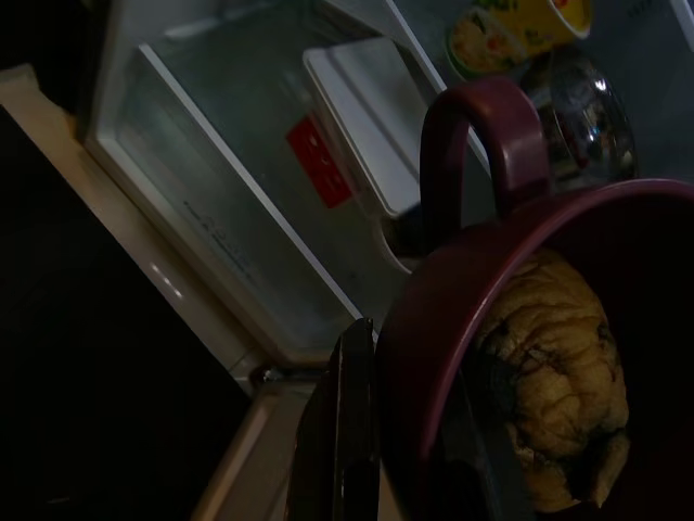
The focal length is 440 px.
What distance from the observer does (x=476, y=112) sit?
0.086 metres

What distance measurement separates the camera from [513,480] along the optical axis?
0.062 m

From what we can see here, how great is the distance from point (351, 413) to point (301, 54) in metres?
0.468

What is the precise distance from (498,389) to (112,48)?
56.5 cm

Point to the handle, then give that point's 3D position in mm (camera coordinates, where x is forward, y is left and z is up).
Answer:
(518, 139), at (84, -33, 22)

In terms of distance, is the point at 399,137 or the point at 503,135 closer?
the point at 503,135

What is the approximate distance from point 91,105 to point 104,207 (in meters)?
0.176

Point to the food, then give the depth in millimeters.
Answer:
(560, 391), 88 millimeters

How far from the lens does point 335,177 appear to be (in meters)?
0.537

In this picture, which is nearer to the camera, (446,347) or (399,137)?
(446,347)

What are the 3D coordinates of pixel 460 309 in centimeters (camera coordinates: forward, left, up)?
(7.0, -1.8, -0.9)

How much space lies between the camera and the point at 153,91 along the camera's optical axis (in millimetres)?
540

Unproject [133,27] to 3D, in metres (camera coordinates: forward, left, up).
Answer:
(0.481, 0.234, 0.249)

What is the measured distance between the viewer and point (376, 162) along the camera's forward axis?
49.3 cm

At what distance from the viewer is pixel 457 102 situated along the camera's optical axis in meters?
0.090

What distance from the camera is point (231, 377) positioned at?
30.40 inches

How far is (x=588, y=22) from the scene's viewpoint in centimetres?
37.1

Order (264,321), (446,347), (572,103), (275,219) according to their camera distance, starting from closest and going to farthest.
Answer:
(446,347)
(572,103)
(275,219)
(264,321)

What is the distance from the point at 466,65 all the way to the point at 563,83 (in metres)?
0.091
